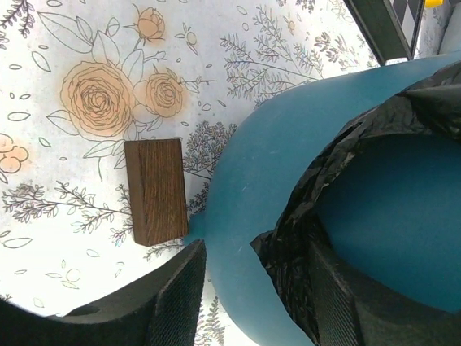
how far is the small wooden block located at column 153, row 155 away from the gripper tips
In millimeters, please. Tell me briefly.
Estimated at 86mm.
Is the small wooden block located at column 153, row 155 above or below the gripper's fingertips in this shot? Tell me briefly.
In the shot, the small wooden block located at column 153, row 155 is above the gripper's fingertips.
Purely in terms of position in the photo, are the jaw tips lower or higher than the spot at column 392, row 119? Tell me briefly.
In the photo, the jaw tips appear lower than the spot at column 392, row 119.
